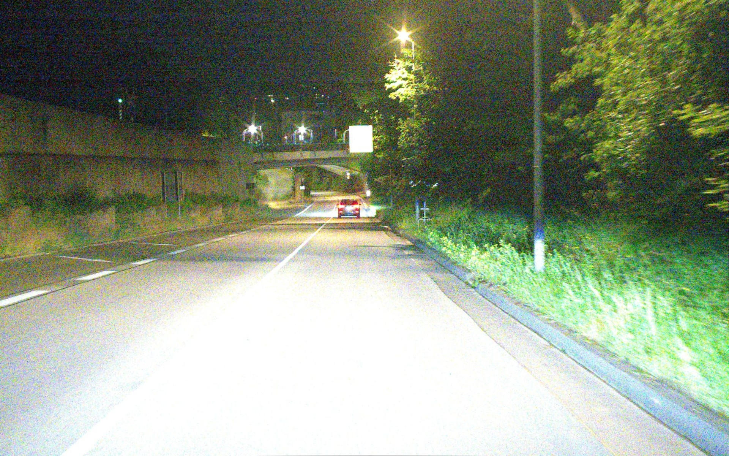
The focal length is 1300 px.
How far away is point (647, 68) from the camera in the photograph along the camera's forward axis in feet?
50.4

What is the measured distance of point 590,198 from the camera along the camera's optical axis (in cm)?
2761

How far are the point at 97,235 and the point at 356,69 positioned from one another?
2635 cm

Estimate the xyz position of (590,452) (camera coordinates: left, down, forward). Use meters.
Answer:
(-1.41, 1.40, 8.01)

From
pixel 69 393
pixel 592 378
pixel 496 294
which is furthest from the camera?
pixel 496 294

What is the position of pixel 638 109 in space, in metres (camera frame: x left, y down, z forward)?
(-3.22, -1.31, 15.16)

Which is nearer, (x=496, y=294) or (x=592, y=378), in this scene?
(x=592, y=378)

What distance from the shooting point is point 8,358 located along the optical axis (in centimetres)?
1248

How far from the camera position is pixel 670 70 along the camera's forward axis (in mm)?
16815

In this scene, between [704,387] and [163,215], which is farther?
[163,215]

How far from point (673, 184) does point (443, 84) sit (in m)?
31.5

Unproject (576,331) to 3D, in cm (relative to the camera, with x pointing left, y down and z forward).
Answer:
(-225, 112, 1363)

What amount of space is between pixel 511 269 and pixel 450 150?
23.8m

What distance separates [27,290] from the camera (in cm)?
2135

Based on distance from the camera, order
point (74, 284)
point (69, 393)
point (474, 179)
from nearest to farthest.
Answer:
point (69, 393), point (74, 284), point (474, 179)

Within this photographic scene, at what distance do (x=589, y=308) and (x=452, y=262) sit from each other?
16.8 m

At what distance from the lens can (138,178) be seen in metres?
69.9

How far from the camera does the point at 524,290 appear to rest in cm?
1826

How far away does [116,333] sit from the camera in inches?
585

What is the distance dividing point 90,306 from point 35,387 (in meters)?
7.93

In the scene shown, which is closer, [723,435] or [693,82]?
[723,435]

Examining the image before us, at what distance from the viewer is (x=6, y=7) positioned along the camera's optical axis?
73.9 metres

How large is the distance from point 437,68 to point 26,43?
36.1 metres
